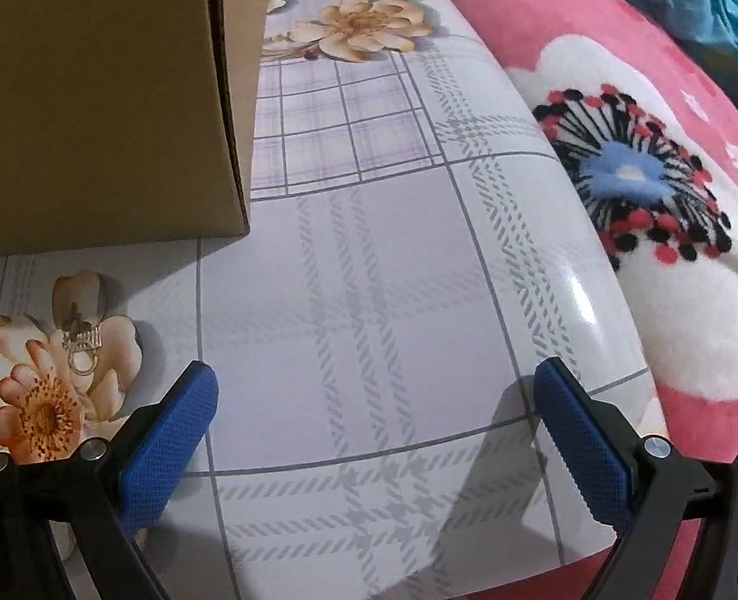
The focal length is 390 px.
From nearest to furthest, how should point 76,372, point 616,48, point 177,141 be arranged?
point 177,141
point 76,372
point 616,48

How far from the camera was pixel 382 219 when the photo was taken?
0.454ft

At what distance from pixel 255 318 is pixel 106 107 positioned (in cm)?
7.9

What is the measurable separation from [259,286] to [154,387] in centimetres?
5.0

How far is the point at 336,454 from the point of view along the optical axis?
11.0cm

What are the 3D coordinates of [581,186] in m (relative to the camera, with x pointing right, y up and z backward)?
(0.098, 0.051, -0.157)

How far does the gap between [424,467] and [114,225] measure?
129 mm

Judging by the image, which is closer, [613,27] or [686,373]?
[686,373]

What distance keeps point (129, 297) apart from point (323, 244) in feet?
0.24

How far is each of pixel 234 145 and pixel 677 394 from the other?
179 mm

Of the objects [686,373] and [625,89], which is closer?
[686,373]

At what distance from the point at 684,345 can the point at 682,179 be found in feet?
0.28

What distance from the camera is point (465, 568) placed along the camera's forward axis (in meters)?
0.10

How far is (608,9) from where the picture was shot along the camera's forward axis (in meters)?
0.25

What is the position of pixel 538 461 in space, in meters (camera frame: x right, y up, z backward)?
(0.051, -0.051, -0.106)

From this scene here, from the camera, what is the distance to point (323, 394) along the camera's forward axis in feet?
0.38

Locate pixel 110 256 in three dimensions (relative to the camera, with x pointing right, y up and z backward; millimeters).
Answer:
(-99, 14, -127)

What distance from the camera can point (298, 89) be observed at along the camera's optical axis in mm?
167

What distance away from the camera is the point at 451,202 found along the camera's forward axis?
0.457 feet

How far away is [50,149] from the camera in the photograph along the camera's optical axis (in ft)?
0.25

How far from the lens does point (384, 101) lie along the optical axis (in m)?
0.16

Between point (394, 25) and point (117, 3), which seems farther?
point (394, 25)

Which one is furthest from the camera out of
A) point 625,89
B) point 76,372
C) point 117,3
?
point 625,89
